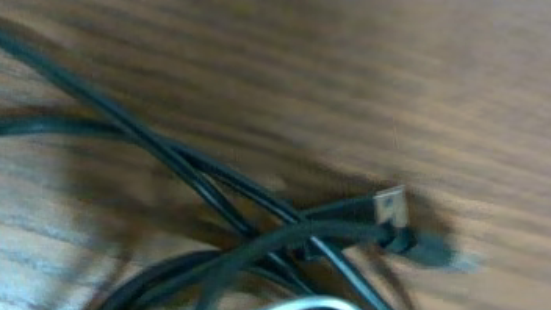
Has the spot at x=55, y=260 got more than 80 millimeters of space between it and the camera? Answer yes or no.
Yes.

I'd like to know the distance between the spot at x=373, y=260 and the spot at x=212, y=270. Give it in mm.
~54 millimeters.

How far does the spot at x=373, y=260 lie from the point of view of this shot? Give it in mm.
~167 millimeters.

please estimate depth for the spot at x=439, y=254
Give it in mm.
~176 millimeters.

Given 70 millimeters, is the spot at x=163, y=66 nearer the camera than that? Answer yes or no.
No.

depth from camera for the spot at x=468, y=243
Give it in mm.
~180 millimeters.

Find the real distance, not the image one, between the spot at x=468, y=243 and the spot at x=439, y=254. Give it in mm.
~12 millimeters.

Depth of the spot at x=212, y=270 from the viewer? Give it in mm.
~145 millimeters.

